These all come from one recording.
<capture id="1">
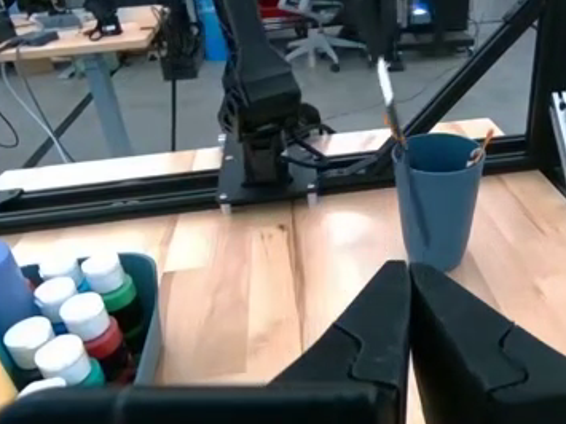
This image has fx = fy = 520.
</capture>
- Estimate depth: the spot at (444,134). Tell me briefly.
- Around 48.8 centimeters.
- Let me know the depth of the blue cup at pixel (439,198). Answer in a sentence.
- It's about 44.8 centimeters away.
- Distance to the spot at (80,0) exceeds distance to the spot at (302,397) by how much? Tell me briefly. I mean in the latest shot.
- Something like 197.2 centimeters.
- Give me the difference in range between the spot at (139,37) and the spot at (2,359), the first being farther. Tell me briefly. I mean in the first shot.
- Roughly 146.9 centimeters.
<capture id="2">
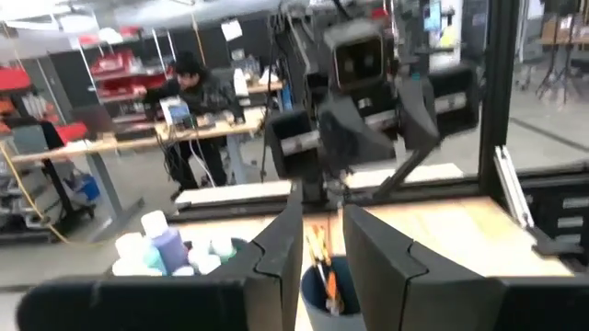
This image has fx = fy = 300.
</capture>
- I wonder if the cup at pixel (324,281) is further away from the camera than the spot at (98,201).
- No
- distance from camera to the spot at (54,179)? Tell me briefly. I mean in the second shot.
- Approximately 251.6 centimeters.
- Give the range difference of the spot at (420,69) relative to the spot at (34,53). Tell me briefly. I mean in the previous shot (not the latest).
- By about 185.6 centimeters.
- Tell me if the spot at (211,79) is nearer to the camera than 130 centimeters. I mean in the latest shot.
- No
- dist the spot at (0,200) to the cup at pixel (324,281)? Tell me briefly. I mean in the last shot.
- Straight line: 325.6 centimeters.
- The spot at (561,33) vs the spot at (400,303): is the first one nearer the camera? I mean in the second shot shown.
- No
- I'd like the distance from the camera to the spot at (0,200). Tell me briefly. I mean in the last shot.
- 242.8 centimeters, roughly.
